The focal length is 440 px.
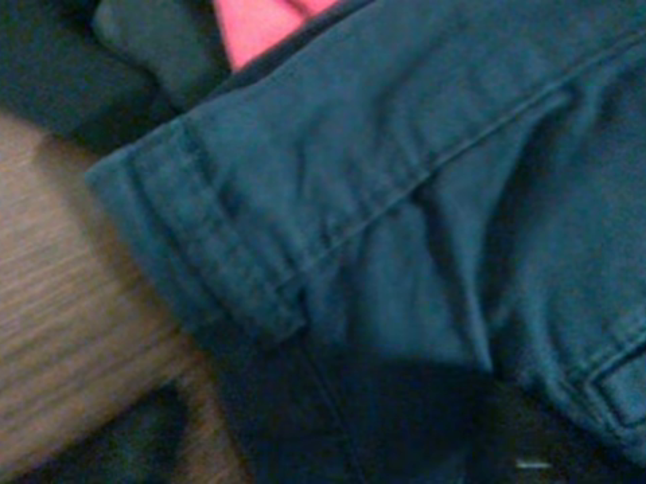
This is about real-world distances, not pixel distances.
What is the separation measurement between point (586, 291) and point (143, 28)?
12.3 cm

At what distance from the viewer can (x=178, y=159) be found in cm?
9.0

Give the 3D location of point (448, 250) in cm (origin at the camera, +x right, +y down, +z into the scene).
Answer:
(2.7, 0.2, 9.1)

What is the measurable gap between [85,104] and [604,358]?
14.2 centimetres

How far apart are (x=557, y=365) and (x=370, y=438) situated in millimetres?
41

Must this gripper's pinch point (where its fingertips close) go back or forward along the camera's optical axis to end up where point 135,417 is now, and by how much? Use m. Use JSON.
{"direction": "back", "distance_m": 0.022}

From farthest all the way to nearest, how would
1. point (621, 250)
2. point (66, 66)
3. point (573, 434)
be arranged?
point (66, 66) → point (621, 250) → point (573, 434)

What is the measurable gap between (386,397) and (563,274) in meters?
0.04

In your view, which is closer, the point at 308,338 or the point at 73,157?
the point at 308,338

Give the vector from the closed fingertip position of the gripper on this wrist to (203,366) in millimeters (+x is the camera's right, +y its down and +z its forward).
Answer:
(-35, -1, 22)

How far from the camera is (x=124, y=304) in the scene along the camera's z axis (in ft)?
0.38

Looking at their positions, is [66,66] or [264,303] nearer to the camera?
[264,303]

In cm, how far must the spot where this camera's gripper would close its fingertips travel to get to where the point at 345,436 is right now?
0.7

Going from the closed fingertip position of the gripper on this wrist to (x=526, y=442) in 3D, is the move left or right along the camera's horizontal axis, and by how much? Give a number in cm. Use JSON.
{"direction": "right", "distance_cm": 3.1}

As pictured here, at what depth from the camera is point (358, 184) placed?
9.3 centimetres

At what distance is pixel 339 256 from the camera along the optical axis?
9.2cm

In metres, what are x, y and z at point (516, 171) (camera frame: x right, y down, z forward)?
(0.042, -0.015, 0.093)

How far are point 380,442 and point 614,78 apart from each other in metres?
0.10

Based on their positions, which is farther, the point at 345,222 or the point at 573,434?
the point at 345,222

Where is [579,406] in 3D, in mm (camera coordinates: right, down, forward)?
(51, 33, 85)

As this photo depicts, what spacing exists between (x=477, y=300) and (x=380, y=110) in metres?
0.05

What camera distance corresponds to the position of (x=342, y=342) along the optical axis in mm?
92

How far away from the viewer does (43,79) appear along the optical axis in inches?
4.83

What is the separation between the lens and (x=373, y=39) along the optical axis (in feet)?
0.32

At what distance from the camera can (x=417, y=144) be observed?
0.10 metres

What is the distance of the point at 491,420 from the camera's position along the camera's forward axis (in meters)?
0.09

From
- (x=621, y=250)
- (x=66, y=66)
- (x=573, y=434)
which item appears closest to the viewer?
(x=573, y=434)
